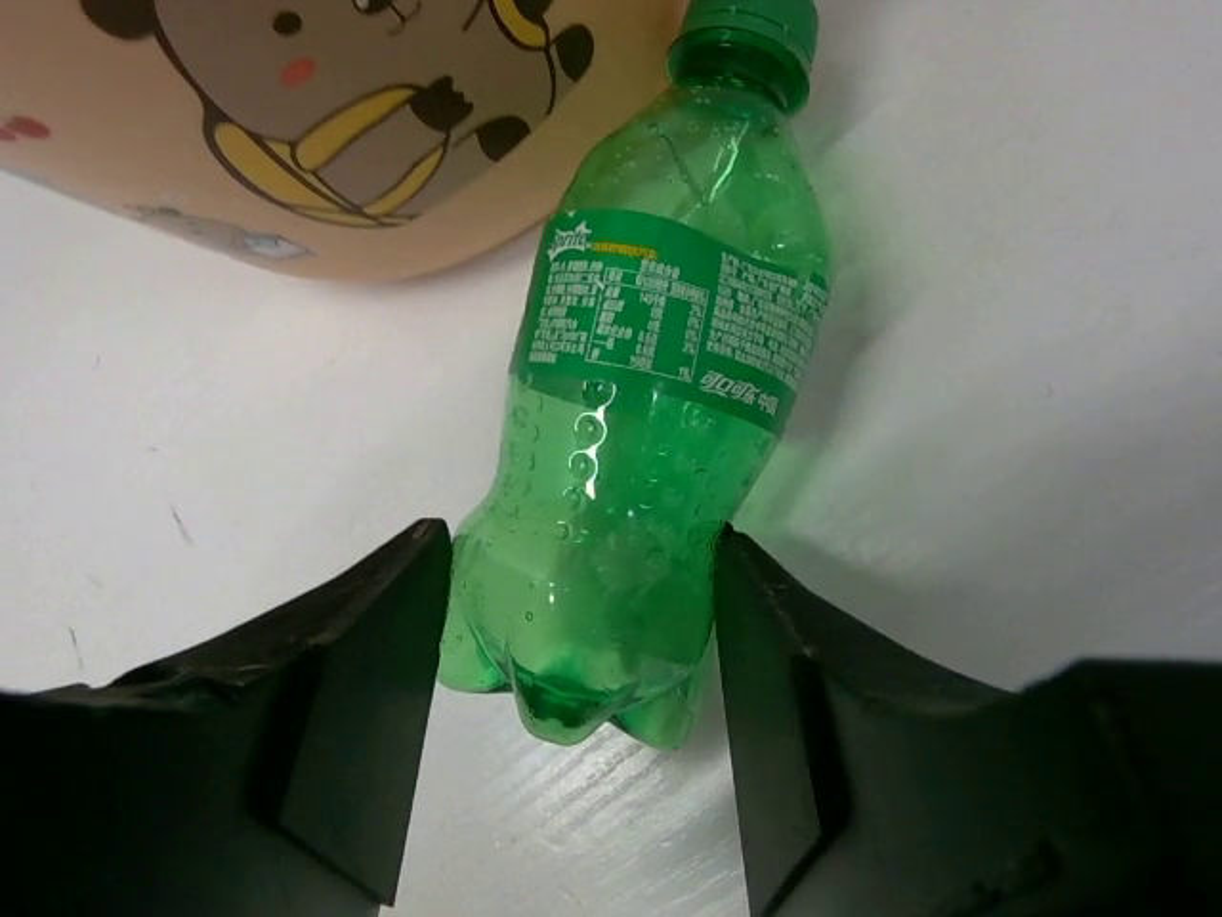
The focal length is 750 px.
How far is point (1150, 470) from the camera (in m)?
0.148
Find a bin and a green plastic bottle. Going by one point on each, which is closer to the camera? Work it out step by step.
Bin: at (230, 172), depth ≈ 15.8 cm
Green plastic bottle: at (640, 440), depth ≈ 13.0 cm
Compare the depths: 13.0 < 15.8
Answer: green plastic bottle
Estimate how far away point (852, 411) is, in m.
0.172
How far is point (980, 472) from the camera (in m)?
0.160
